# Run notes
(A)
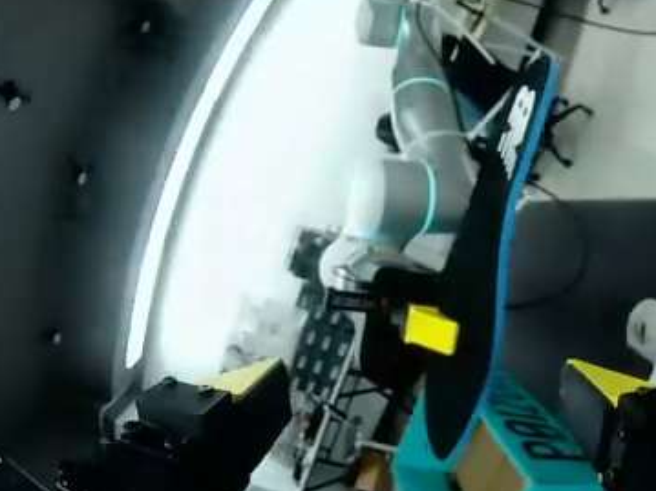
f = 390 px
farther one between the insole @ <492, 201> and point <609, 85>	Point <609, 85>
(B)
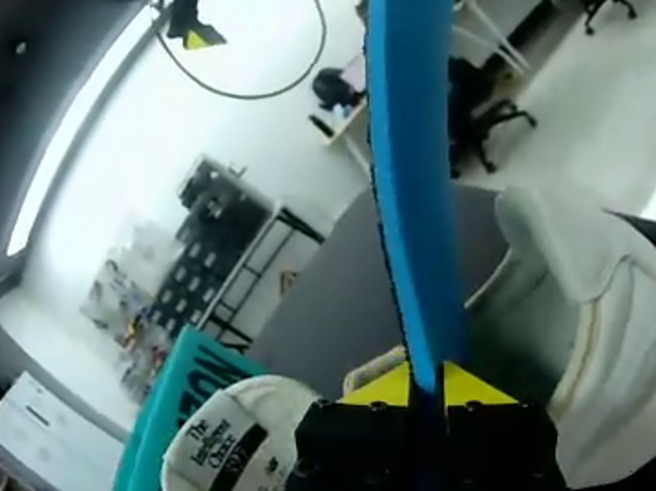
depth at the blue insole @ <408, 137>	0.1 m
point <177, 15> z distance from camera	0.3 m
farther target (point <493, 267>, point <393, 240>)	Point <493, 267>
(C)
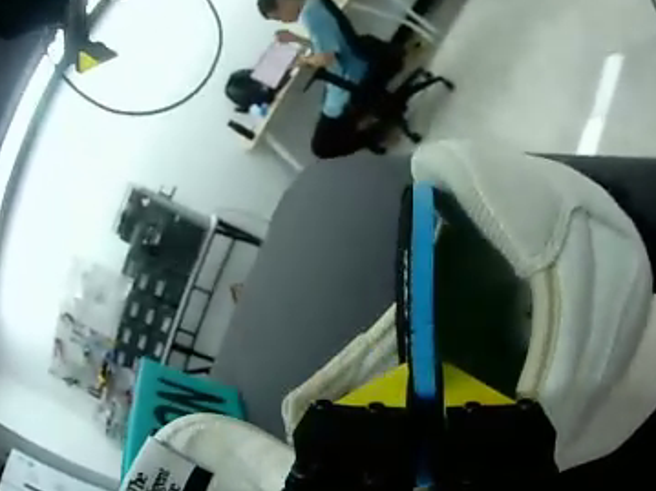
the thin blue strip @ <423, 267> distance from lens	0.1 m
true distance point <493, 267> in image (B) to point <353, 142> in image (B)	2.6 m
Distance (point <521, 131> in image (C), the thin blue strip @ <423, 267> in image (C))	1.5 m
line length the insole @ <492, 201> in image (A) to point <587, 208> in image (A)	0.6 m
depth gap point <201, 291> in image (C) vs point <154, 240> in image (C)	0.6 m
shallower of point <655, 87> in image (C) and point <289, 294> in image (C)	Point <289, 294> in image (C)
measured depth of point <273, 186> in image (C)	3.0 m
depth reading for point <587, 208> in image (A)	0.6 m
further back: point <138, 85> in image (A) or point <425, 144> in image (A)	Point <138, 85> in image (A)
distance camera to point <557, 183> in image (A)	2.0 m
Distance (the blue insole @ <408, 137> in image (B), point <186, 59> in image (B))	3.2 m
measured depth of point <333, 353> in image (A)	2.9 m
